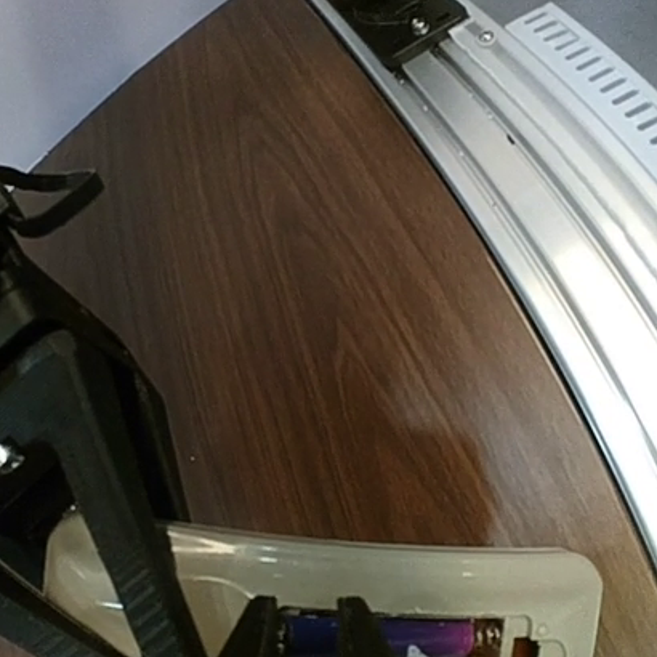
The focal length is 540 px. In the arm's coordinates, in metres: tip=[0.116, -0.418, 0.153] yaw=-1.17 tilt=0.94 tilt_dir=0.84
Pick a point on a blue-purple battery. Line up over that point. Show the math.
Blue-purple battery: at (311, 636)
Going straight down, the gripper lands at: (329, 615)
Gap right in the picture ≈ -0.003 m
Gap up in the picture ≈ -0.005 m
Picture right, in the arm's axes = (cos(yaw), sin(yaw)) = (cos(-1.17), sin(-1.17)) = (0.390, -0.921)
Picture up, in the arm's axes = (-sin(yaw), cos(yaw)) = (0.921, 0.390)
Move = gap right * picture right + gap up * picture up = -0.003 * (0.390, -0.921) + (-0.005) * (0.921, 0.390) = (-0.006, 0.001) m
New position = tip + move = (0.116, -0.418) + (-0.006, 0.001) = (0.110, -0.417) m
Length of the move = sqrt((-0.006)^2 + 0.001^2) = 0.006 m
Lined up before the move (within 0.02 m)? 0.006 < 0.02, so yes
